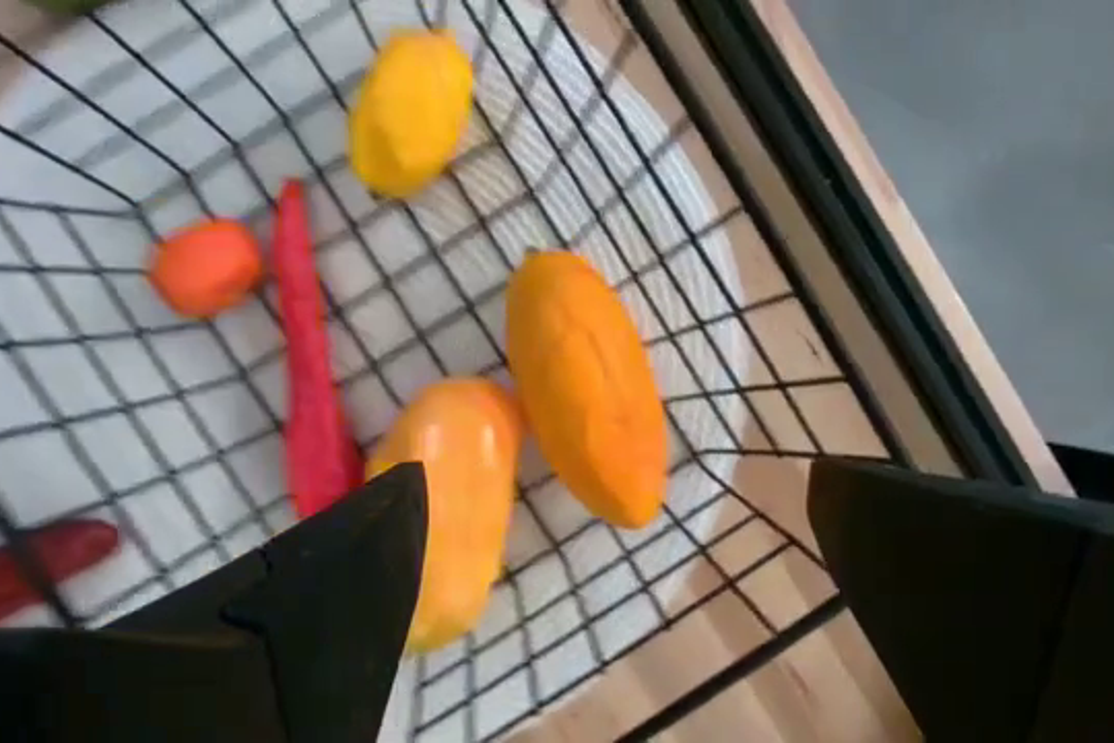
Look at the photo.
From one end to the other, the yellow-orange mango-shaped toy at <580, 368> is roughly 5 inches.
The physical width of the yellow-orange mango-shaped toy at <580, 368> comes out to 2 inches.
